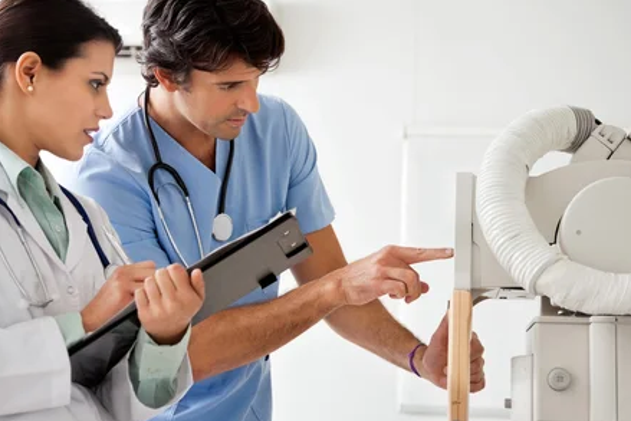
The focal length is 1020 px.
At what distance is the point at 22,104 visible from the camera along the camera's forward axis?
1414 millimetres

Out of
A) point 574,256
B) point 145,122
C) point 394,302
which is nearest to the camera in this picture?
point 574,256

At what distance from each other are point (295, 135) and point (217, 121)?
0.87ft

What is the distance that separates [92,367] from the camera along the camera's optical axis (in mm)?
1357

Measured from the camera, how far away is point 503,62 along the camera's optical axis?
12.5 ft

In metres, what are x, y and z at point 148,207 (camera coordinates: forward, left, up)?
(1.93, 0.32, 0.01)

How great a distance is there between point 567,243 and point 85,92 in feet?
2.32

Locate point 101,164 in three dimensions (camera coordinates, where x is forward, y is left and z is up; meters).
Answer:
(1.92, 0.40, 0.09)

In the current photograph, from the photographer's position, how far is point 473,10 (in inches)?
151

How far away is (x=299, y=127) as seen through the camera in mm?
2146

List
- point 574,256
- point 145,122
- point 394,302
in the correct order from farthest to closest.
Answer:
point 394,302 > point 145,122 > point 574,256

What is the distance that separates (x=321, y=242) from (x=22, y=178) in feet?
2.85

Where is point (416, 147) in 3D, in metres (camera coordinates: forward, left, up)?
(3.76, -0.37, 0.23)

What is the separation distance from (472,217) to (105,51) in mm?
589

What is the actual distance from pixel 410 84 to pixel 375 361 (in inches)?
41.1

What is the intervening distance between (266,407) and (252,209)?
15.5 inches

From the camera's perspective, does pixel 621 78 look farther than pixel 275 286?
Yes

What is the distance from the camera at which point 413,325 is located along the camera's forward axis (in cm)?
364

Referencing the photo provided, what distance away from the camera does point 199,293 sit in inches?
50.8

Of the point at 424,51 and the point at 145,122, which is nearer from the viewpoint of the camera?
the point at 145,122

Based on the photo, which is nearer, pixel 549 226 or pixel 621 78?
pixel 549 226

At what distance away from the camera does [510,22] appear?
382 centimetres

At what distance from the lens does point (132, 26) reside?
383 centimetres
